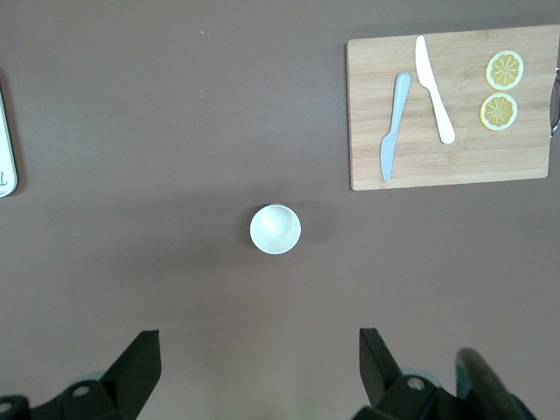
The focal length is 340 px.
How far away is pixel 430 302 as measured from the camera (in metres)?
0.623

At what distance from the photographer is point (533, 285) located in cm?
61.8

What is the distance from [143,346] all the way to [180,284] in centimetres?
50.6

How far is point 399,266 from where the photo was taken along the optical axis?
0.611 meters

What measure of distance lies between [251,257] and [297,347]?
0.198m

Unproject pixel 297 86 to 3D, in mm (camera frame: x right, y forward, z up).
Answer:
(26, 553, 205)

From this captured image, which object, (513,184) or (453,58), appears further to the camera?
(513,184)

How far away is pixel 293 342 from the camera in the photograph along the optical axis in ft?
2.093

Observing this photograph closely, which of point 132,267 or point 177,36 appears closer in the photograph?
point 177,36

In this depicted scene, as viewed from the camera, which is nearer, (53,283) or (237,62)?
(237,62)

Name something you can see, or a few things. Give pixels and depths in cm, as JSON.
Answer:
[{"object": "wooden cutting board", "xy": [463, 162], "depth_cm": 56.6}]

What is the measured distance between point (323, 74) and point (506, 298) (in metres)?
0.525

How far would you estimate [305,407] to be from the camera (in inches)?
26.15

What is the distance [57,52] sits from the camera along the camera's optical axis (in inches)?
21.33

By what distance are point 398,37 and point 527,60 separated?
0.213 meters

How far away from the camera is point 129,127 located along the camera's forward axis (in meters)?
0.564

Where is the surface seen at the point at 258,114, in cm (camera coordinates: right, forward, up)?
(-3.9, 56.1, 16.1)

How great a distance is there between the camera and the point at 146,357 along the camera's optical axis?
0.134m
